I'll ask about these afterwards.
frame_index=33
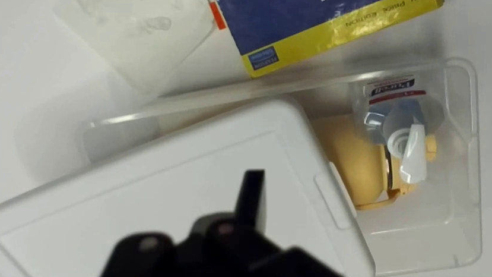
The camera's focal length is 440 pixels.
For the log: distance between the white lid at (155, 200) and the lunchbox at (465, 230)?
approx. 29.7 centimeters
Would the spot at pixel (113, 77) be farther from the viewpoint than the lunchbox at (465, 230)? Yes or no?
yes
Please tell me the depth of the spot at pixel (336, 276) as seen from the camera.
approx. 8.9 centimeters
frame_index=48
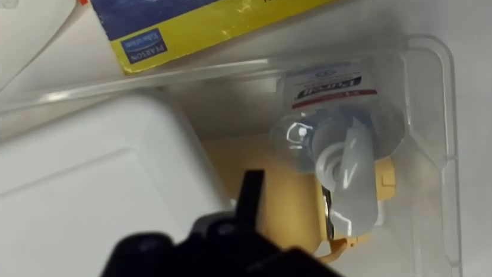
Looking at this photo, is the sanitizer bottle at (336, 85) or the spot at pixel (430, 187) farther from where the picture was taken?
the spot at pixel (430, 187)
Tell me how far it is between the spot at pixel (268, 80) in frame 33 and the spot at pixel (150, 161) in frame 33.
approx. 13.5 centimeters
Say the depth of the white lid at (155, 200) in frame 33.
approx. 38.4 centimeters
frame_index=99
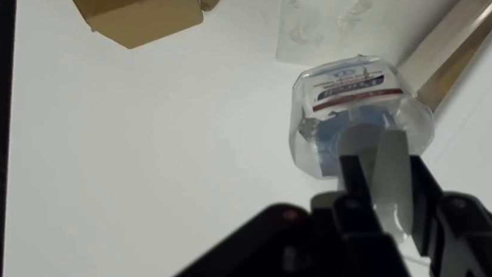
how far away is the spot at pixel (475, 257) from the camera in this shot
approx. 9.0 centimeters
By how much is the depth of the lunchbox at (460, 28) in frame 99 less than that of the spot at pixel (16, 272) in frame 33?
8.0 centimeters
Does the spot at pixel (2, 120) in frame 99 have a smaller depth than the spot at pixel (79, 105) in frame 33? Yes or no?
no
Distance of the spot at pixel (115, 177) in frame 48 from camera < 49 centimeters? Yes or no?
yes
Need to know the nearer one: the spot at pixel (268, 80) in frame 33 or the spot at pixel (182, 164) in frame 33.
the spot at pixel (182, 164) in frame 33
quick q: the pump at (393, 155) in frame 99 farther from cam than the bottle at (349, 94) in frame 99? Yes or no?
no
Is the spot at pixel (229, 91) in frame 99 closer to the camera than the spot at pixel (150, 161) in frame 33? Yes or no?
no
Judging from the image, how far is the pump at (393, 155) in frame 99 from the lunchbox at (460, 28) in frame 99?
approx. 24.9 centimeters
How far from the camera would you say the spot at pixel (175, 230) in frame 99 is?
approx. 61.3 centimeters
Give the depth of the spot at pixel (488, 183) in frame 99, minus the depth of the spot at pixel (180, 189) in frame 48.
16.9 centimeters
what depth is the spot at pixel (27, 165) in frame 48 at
approx. 22.3 centimeters
